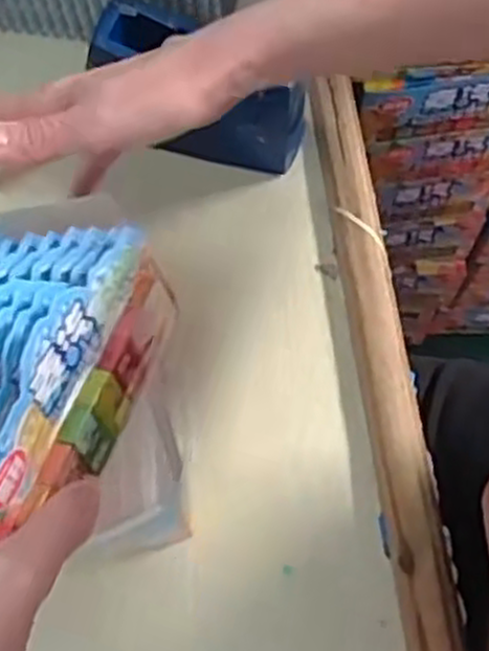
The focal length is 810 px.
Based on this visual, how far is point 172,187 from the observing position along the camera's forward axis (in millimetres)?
510

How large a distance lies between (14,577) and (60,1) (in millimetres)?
378

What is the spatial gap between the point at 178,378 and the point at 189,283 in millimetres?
63

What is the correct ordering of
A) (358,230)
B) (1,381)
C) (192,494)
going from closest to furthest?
(1,381), (192,494), (358,230)

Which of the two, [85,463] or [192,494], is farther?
[192,494]

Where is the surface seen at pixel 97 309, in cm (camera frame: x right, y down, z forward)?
(-6.1, -0.7, 33.6)

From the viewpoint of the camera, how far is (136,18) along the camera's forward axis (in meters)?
0.46

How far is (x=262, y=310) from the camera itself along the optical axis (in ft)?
1.59

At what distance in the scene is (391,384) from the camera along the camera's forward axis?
0.45m

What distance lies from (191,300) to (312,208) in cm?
9.6

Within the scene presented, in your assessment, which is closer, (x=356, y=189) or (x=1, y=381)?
(x=1, y=381)

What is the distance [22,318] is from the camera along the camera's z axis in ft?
1.03

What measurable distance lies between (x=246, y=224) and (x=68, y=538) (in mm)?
259

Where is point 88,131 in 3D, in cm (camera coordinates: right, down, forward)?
(-6.6, -8.2, 33.1)

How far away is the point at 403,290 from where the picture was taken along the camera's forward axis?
36.00 inches

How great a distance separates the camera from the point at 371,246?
0.48 metres

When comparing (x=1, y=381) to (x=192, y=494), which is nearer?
(x=1, y=381)

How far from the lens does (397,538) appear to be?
430 mm

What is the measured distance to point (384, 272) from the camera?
477 mm

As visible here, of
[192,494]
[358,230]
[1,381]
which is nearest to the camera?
[1,381]

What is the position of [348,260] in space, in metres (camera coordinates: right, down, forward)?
(0.061, -0.039, 0.477)

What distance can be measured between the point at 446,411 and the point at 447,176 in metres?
0.27

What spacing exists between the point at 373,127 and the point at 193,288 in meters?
0.22
